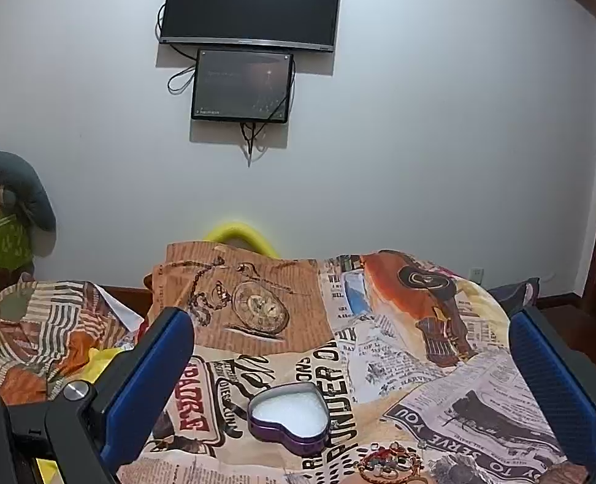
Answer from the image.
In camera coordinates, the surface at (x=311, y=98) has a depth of 1.51 meters.
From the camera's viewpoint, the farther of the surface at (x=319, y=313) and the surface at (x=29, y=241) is the surface at (x=29, y=241).
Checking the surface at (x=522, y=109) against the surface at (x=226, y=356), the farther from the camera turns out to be the surface at (x=522, y=109).
